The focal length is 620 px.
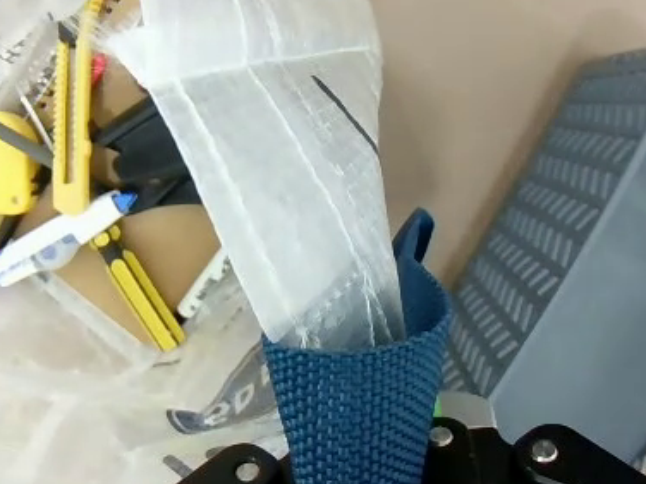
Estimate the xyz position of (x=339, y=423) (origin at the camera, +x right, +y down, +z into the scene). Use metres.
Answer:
(0.002, 0.024, 0.081)

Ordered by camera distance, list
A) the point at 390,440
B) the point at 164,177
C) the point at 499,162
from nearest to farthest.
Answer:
the point at 390,440 < the point at 164,177 < the point at 499,162

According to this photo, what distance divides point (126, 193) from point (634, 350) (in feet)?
1.13

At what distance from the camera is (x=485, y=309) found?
1.036ft

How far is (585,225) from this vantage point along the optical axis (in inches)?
9.95

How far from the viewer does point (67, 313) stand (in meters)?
0.37

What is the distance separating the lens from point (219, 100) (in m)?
0.09

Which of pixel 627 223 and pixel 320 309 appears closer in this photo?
pixel 320 309

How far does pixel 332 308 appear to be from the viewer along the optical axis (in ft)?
0.30

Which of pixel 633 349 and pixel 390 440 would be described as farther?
pixel 633 349

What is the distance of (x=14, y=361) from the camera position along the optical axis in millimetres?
378

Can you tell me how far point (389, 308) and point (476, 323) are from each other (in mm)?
238

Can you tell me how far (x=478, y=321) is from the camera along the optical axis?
319mm

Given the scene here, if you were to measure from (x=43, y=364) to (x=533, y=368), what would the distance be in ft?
1.06

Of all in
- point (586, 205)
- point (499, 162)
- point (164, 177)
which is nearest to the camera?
point (586, 205)

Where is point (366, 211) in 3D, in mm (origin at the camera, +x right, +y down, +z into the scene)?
(7, -5, 97)

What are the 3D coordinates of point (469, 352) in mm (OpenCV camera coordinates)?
(74, 56, 306)

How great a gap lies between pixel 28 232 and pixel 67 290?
4.7cm

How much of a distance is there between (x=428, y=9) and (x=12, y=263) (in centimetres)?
28.3

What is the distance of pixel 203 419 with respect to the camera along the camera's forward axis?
39.4 centimetres

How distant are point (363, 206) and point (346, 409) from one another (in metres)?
0.03

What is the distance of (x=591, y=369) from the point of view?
1.289 feet
